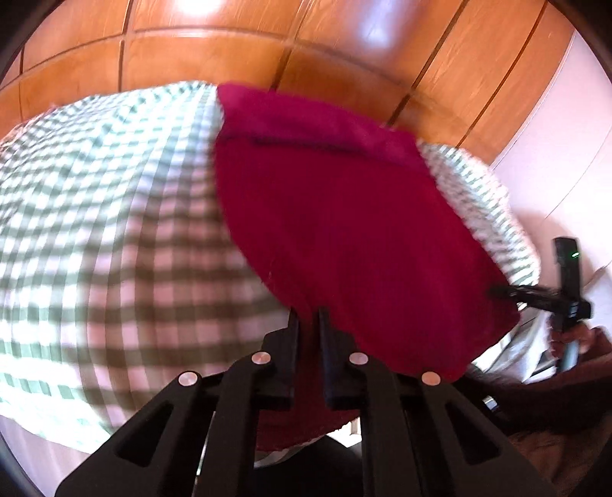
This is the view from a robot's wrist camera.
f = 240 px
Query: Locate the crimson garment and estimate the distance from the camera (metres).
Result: [344, 214], 0.22 m
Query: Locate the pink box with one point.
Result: pink box not visible
